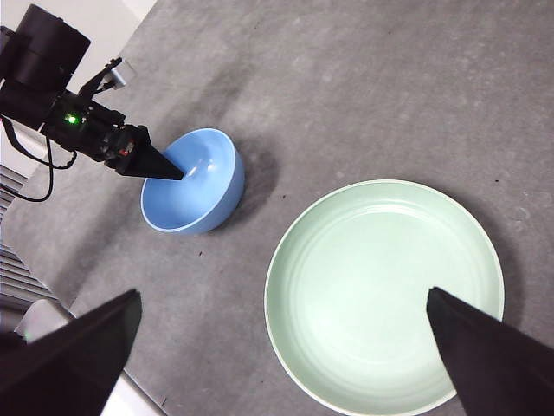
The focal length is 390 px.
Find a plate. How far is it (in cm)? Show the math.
Position in the image: (381, 290)
Edges: (316, 400), (443, 194)
Apparent span = √((443 - 316)² + (400 - 194)²) = 242 px
True span ≈ 19.6 cm
Distance from the camera = focal length × true span / apparent span = 390 × 19.6 / 242 = 31.6 cm
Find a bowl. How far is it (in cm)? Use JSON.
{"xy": [195, 182], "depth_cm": 50.2}
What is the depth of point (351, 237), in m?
0.375
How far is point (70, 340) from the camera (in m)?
0.089
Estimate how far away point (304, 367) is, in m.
0.332
